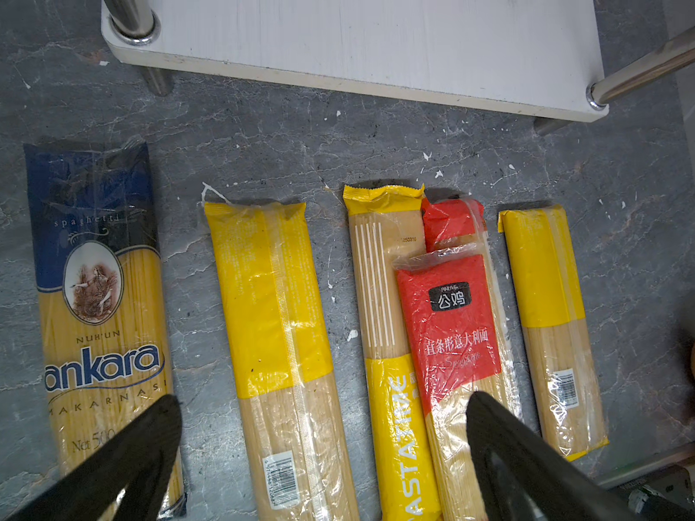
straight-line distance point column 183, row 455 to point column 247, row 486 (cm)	6.0
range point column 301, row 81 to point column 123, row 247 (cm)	18.6
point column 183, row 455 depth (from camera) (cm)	23.5
